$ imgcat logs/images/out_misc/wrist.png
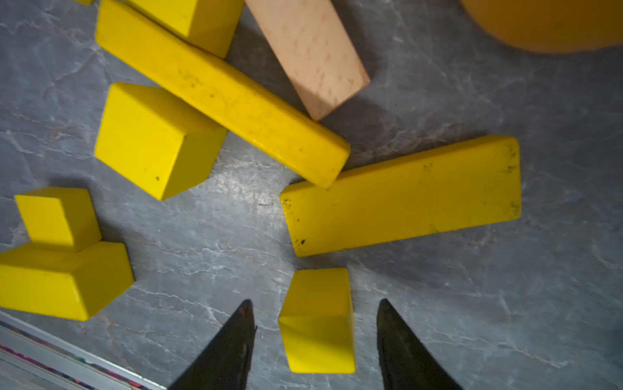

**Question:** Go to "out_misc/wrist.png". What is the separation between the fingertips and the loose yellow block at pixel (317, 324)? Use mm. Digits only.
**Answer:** 5

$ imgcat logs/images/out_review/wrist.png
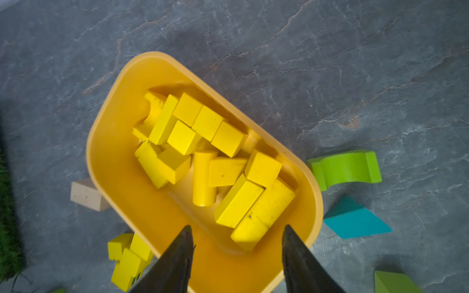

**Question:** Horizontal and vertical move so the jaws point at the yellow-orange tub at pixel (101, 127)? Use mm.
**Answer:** left by 159, up by 16

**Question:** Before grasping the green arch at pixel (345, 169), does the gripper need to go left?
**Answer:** no

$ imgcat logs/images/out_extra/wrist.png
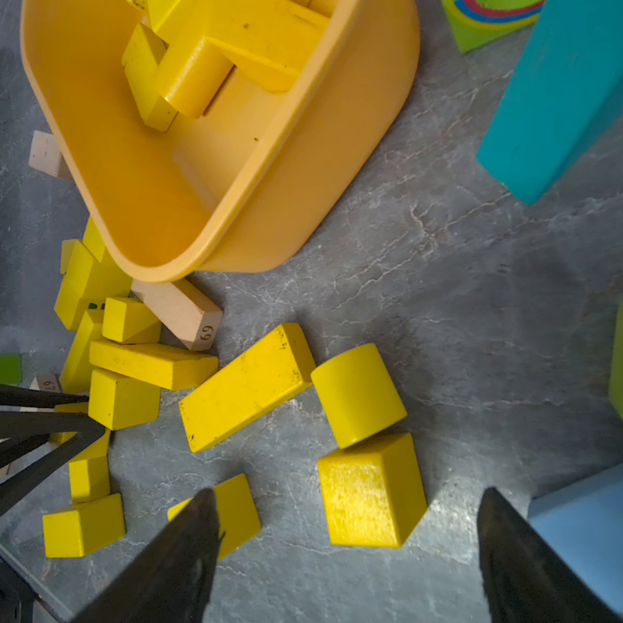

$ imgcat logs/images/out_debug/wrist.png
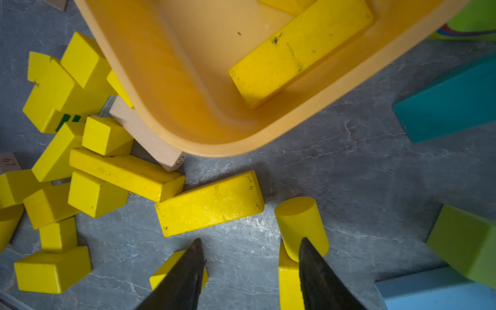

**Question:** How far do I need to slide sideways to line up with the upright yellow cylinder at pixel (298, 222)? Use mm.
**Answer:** right by 30

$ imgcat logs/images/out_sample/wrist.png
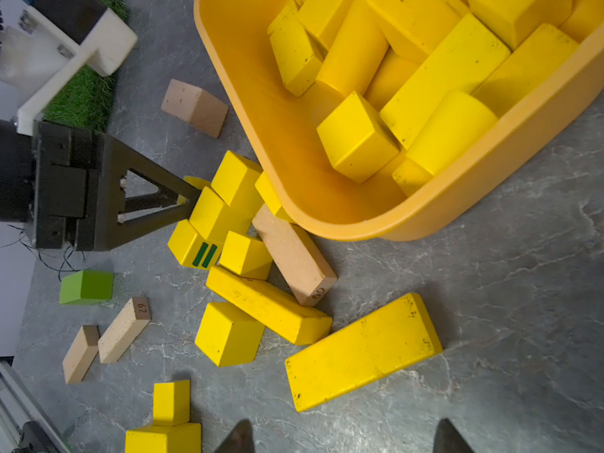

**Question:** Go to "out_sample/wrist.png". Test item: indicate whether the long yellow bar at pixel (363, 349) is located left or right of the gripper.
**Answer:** right

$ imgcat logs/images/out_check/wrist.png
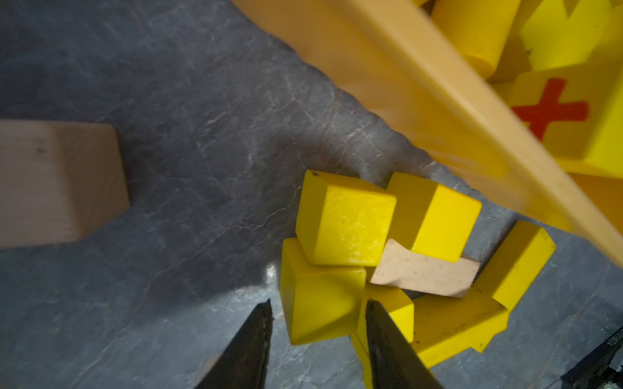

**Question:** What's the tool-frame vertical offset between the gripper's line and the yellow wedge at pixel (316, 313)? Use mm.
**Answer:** up by 10

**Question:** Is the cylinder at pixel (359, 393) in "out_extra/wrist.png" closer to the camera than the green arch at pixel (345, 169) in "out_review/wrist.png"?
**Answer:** yes

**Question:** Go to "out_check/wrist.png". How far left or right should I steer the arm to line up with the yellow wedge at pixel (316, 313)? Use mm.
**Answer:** right by 1

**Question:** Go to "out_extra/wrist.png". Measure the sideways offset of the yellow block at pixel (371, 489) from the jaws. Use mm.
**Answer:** right by 9

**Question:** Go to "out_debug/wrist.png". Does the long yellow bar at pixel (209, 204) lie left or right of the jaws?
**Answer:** left

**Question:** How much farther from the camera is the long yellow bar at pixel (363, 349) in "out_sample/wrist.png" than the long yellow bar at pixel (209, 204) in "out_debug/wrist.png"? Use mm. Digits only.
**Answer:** 34

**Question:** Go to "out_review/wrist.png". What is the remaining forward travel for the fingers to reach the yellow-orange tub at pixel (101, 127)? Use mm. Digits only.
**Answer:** 116

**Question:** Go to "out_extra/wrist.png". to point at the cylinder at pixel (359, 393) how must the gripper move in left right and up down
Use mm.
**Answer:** right by 5, up by 0

